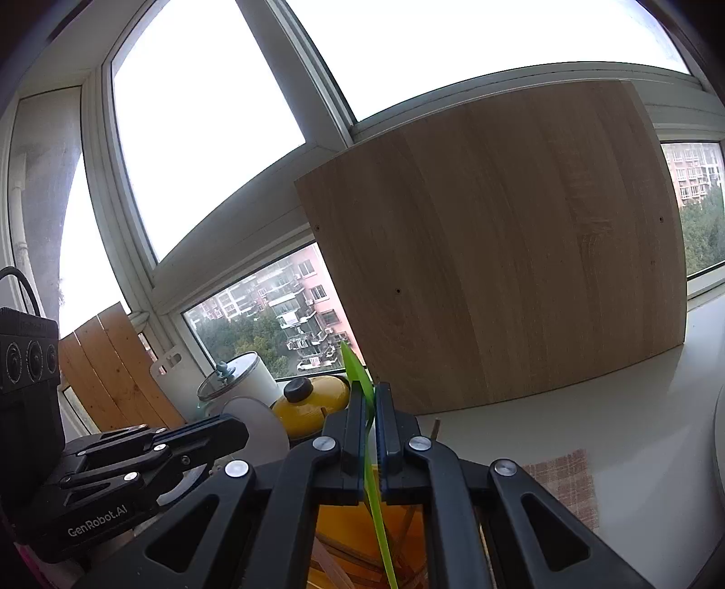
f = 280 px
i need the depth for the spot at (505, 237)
29.9 cm

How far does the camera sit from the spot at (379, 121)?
35.6 cm

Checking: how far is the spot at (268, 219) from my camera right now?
43.2 cm

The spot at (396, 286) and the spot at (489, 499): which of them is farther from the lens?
the spot at (396, 286)

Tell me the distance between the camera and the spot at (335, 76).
34.9 cm

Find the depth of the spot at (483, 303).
33.7 cm

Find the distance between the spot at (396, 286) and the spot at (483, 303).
11.8 cm

